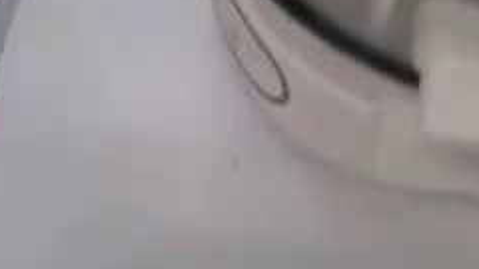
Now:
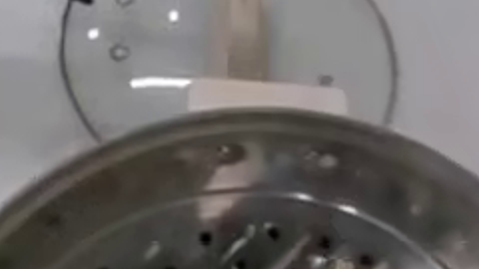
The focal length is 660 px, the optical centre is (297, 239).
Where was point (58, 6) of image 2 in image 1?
out of view
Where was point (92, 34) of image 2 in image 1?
out of view
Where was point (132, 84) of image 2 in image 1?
out of view
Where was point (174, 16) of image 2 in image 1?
out of view
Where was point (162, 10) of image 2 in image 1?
out of view
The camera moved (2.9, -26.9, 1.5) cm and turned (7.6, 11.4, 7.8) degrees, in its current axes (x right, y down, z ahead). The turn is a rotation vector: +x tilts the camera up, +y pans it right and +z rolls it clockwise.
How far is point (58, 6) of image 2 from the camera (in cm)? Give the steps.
In image 1: out of view, so can't triangulate
Depth ~ 54.5 cm
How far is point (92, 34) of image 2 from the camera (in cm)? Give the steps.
In image 1: out of view, so can't triangulate
Depth ~ 53.7 cm
